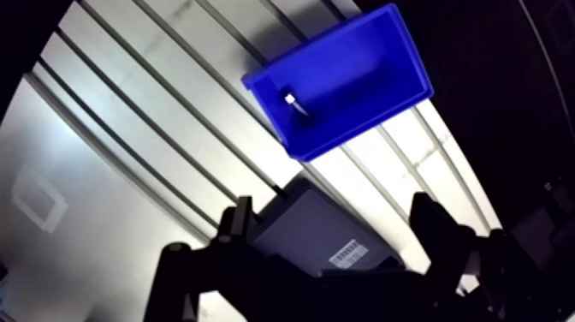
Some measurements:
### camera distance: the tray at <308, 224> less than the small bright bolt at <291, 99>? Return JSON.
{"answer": false}

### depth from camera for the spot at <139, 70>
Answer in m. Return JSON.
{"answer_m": 0.357}

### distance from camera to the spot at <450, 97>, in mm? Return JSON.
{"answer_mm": 1307}

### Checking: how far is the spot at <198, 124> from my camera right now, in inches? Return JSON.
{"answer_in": 15.2}

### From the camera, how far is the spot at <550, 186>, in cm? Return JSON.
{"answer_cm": 91.6}

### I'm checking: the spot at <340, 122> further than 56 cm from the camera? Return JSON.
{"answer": false}

